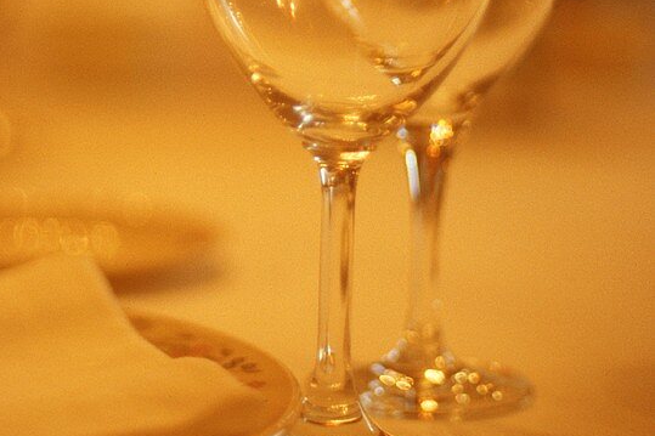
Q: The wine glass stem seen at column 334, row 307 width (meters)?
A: approximately 0.008 m
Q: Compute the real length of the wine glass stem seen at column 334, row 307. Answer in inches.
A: approximately 3.0 in
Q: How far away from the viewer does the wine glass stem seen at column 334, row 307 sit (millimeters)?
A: approximately 707 mm
